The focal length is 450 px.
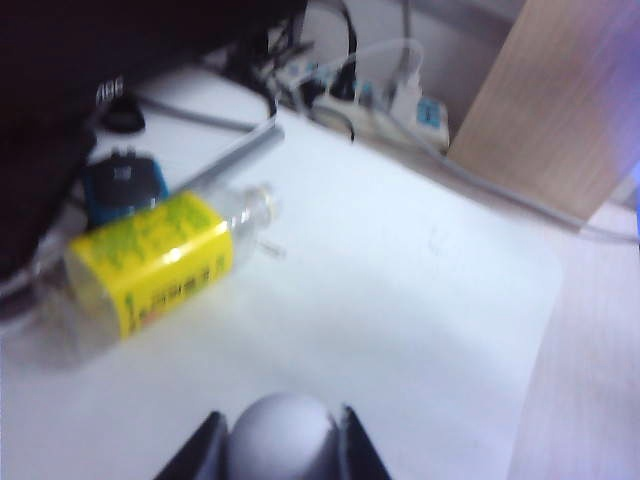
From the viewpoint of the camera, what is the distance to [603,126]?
0.515 meters

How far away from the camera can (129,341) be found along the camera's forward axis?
286 mm

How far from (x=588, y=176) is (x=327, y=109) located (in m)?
0.336

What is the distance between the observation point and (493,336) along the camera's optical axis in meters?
0.366

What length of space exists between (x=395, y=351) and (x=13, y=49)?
0.293 m

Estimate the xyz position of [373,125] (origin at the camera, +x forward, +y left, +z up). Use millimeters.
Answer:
(623, -62, 159)

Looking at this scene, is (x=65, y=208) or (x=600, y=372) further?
(x=600, y=372)

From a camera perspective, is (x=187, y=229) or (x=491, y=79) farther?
(x=491, y=79)

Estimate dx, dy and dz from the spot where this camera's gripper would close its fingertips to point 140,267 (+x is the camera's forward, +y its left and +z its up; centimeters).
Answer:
(16.3, 9.7, 2.3)

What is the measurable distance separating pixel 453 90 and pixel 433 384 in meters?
0.502

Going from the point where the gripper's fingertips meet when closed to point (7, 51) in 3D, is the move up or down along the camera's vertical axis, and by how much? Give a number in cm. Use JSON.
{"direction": "up", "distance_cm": 13.3}

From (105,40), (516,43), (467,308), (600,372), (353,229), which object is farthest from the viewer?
(516,43)

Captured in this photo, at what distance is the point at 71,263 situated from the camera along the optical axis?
25.7cm

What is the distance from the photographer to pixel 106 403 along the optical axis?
0.258 metres

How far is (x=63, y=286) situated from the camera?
0.270 meters

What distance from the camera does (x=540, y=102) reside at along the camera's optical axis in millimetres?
527

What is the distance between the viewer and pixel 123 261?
256 mm

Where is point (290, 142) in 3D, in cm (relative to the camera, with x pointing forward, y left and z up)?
(47.3, 4.0, 10.3)

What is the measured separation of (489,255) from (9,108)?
0.386 meters

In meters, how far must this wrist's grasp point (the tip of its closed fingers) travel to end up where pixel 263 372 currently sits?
0.208

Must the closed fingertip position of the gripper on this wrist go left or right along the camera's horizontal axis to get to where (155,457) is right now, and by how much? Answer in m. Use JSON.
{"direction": "left", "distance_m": 0.084}

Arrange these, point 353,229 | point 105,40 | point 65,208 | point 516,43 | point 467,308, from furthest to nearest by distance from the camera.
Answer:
1. point 516,43
2. point 353,229
3. point 467,308
4. point 65,208
5. point 105,40

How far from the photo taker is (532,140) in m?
0.557

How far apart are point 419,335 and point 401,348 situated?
2.1cm

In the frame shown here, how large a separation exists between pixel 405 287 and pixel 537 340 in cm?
11.6

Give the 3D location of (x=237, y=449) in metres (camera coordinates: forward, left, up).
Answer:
(0.091, 0.018, -0.042)
